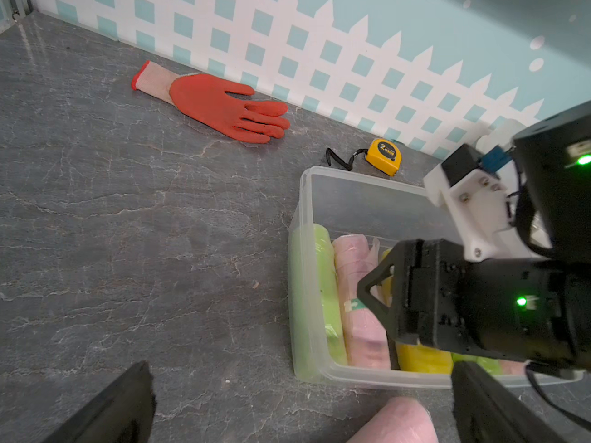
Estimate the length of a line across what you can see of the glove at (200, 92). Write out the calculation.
Real span ~ 22.5 cm
Edges: (144, 65), (283, 133)
Span in pixels = sqrt((283 - 144)**2 + (133 - 65)**2) = 155 px
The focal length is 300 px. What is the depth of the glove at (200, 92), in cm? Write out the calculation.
Distance = focal length * real span / span in pixels = 300 * 22.5 / 155 = 43.5 cm
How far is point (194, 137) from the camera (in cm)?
42.2
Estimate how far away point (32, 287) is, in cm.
26.1
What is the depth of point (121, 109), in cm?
40.5
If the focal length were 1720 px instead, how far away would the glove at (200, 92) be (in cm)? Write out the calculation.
Distance = focal length * real span / span in pixels = 1720 * 22.5 / 155 = 249.7 cm
